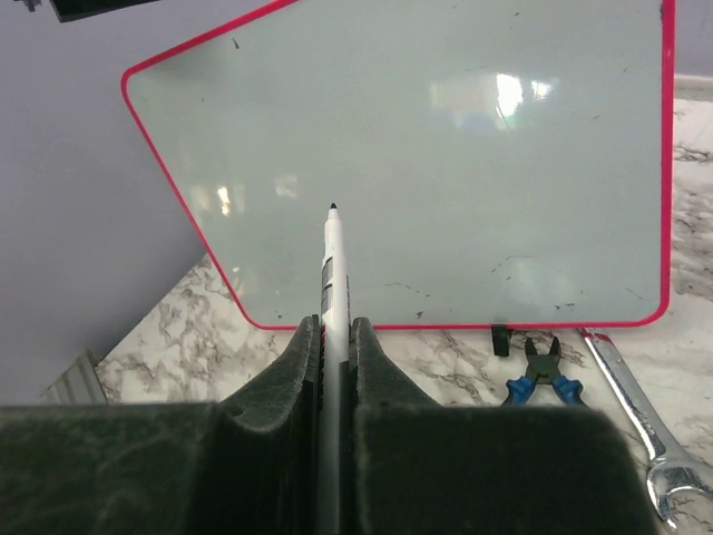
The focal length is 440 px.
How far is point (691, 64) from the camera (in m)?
0.48
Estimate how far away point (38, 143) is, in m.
0.55
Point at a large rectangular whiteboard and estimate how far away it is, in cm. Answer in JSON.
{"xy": [486, 139], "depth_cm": 30.3}
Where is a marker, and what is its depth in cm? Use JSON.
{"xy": [332, 420], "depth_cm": 10.4}
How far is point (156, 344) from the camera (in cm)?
62.6
